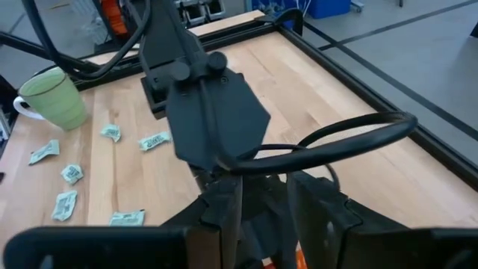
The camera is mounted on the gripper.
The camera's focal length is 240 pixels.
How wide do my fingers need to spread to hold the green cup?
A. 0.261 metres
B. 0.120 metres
B
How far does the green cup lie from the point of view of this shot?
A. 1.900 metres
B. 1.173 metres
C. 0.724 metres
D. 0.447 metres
D
